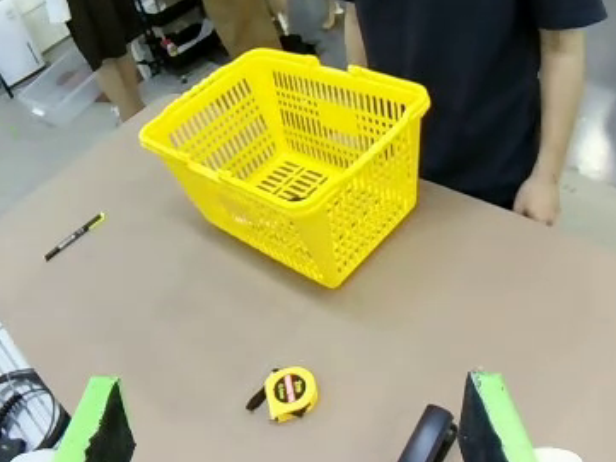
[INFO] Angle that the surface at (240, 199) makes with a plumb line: 9 deg
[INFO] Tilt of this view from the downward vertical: 48 deg
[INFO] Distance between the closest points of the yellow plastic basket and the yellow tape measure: 4.4 inches
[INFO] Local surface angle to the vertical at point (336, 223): 11 deg
